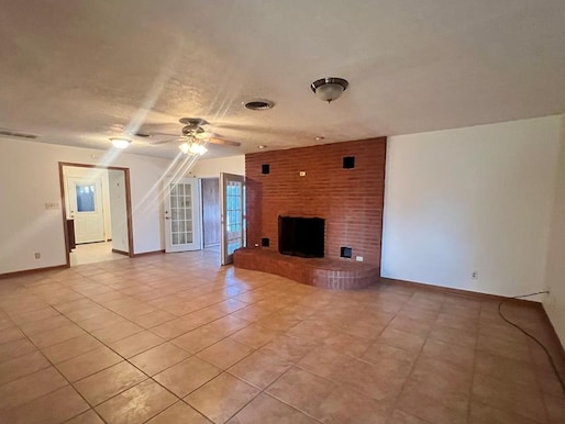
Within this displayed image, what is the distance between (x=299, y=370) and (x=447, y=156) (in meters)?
3.70

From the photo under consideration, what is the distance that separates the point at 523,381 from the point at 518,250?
7.06 ft

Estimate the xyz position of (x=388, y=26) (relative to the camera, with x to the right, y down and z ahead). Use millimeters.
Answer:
(612, -1063, 1699)

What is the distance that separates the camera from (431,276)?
14.2ft

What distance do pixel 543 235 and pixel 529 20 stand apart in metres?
3.03

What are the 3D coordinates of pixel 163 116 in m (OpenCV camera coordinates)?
(-1.45, -1.14, 3.47)

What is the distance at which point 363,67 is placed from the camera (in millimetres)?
2188

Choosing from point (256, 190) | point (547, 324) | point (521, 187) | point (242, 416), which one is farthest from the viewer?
point (256, 190)

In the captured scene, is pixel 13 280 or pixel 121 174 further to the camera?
pixel 121 174

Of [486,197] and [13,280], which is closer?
[486,197]

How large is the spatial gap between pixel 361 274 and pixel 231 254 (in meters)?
2.95

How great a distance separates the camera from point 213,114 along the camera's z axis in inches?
133

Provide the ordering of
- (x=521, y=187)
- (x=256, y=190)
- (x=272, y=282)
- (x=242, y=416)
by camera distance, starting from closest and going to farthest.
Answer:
(x=242, y=416) → (x=521, y=187) → (x=272, y=282) → (x=256, y=190)

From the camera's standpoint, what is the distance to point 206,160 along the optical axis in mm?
7545

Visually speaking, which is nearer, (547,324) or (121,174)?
(547,324)

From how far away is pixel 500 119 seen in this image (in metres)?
3.65

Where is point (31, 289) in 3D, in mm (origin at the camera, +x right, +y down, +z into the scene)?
(-3903, 1216, 4203)

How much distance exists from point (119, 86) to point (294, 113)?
177cm

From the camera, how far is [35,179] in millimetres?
5159

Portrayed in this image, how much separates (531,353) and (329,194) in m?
3.50

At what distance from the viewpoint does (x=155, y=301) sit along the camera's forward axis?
370 cm

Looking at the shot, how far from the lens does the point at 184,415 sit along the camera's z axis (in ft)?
5.59

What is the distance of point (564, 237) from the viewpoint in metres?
2.84
